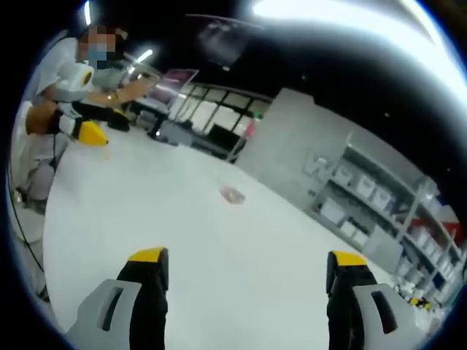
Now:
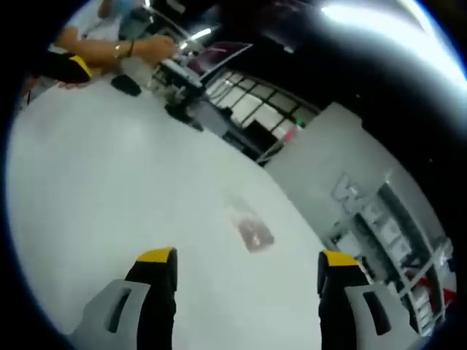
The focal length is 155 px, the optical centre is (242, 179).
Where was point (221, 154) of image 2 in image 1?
[195, 158]
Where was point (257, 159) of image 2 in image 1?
[226, 158]
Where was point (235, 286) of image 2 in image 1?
[225, 218]
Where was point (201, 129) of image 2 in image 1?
[176, 144]
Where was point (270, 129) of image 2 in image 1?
[230, 128]
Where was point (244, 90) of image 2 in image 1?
[199, 98]
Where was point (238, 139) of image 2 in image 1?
[204, 146]
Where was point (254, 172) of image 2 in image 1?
[223, 167]
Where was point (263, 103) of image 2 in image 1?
[218, 106]
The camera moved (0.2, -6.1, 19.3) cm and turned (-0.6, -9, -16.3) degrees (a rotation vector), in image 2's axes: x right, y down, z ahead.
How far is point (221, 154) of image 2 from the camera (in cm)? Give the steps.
Same point in image 1: (195, 158)
Lens distortion: small
With the camera's turn undone = (195, 158) rotated by (0.6, 9, 16.3) degrees = (228, 148)
Disparity in x = 228 - 221 = 7 px, too small to triangulate
Depth by eye ~ 58.8 cm
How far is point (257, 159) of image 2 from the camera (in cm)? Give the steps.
Same point in image 1: (226, 158)
Lens distortion: small
With the camera's turn undone = (226, 158) rotated by (0.6, 9, 16.3) degrees = (257, 156)
Disparity in y = 156 - 159 = -3 px, too small to triangulate
Depth by eye ~ 298.5 cm
